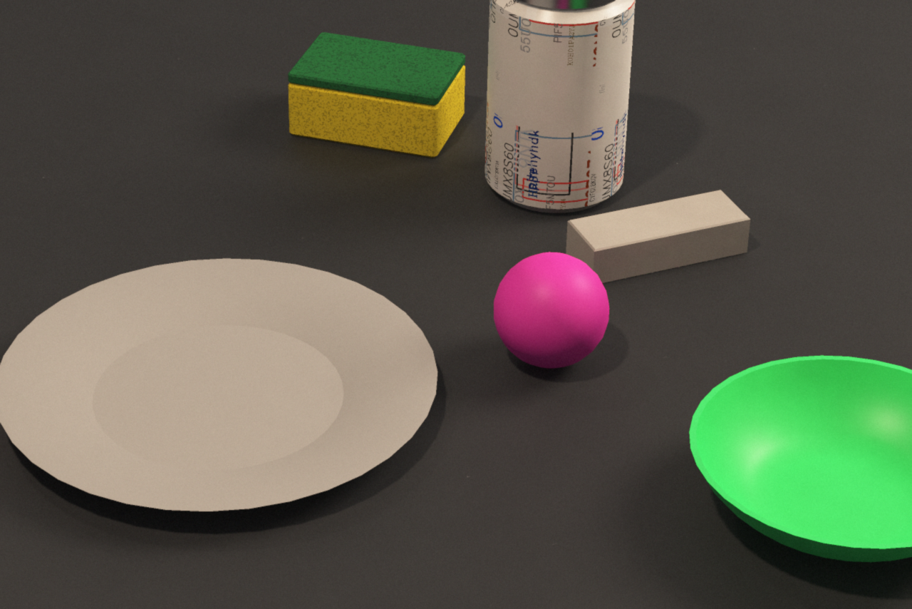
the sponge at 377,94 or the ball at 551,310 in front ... the ball
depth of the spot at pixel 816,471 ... 1046 millimeters
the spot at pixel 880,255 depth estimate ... 1215 millimeters
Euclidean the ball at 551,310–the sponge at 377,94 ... 249 millimeters
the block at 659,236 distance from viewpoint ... 1185 millimeters
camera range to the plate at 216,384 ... 1096 millimeters
